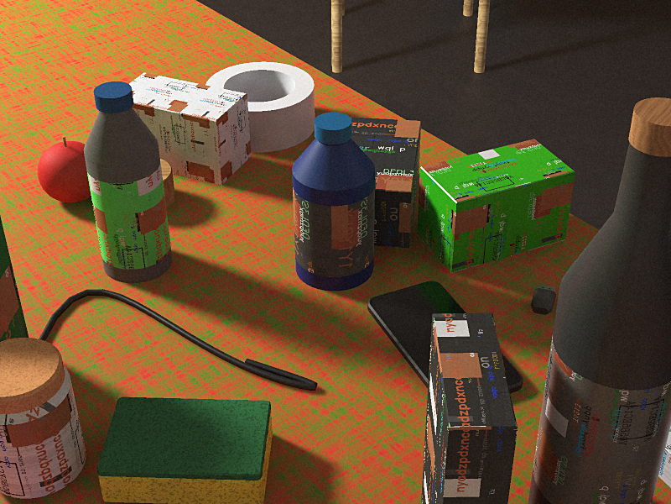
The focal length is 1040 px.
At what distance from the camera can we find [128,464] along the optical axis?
686mm

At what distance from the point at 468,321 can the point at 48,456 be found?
0.963 feet

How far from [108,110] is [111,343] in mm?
186

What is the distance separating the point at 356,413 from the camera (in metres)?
0.768

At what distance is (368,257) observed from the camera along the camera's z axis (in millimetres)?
888

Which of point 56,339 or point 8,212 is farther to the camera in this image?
point 8,212

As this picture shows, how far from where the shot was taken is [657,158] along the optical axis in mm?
513

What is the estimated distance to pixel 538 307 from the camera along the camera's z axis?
0.856 meters

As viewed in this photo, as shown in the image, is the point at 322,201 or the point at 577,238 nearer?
the point at 322,201

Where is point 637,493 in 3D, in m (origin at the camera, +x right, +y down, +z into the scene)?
(0.182, 0.145, 0.624)

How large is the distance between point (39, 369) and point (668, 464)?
0.423 m

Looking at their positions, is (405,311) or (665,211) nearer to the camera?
(665,211)

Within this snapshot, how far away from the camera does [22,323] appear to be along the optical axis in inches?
31.96

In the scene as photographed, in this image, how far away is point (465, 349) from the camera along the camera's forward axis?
0.580 meters

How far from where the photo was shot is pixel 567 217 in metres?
0.932

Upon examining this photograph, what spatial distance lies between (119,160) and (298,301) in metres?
0.188

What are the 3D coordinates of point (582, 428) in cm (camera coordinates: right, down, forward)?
(14.2, 10.2, 59.7)
